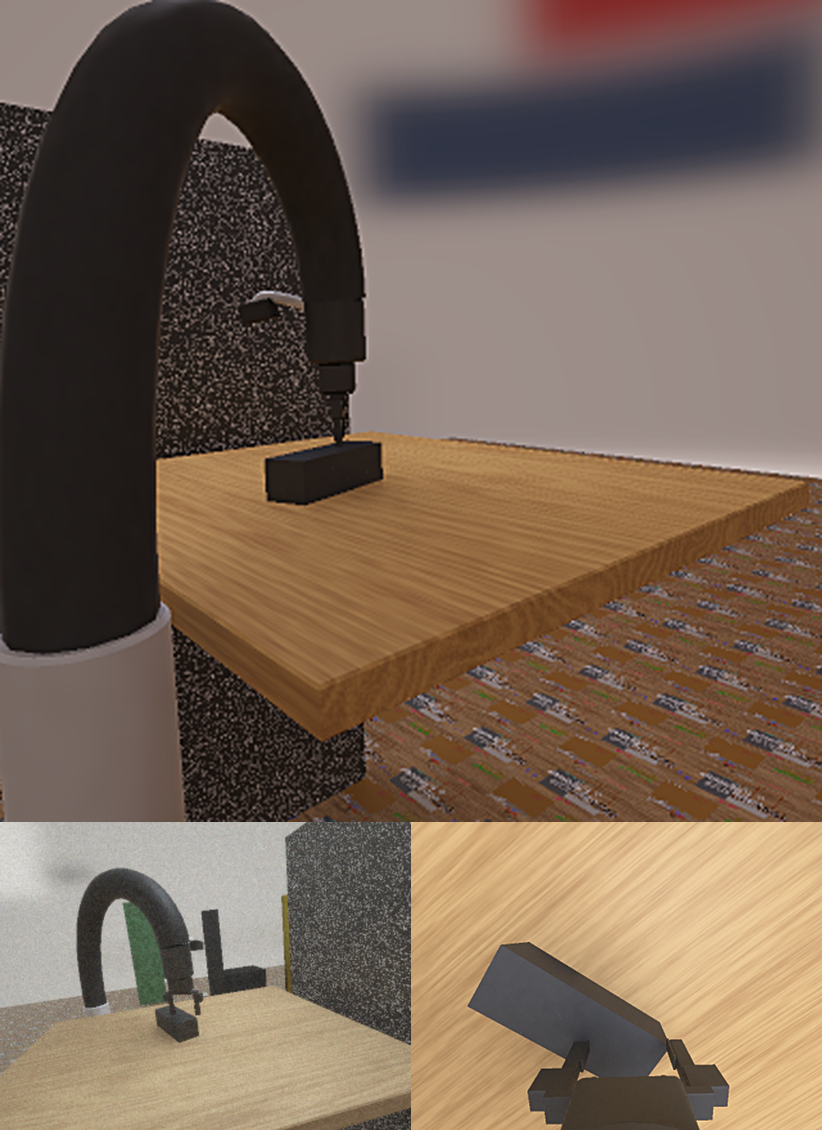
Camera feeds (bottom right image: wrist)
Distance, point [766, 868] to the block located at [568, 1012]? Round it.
Roughly 22 centimetres in a straight line.
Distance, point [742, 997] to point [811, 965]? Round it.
Roughly 8 centimetres in a straight line.
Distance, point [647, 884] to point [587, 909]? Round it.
Roughly 6 centimetres in a straight line.
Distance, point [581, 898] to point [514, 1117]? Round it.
Roughly 25 centimetres in a straight line.
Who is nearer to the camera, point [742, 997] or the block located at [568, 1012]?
The block located at [568, 1012], it seems.
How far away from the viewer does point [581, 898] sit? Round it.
Looks like 19 centimetres.
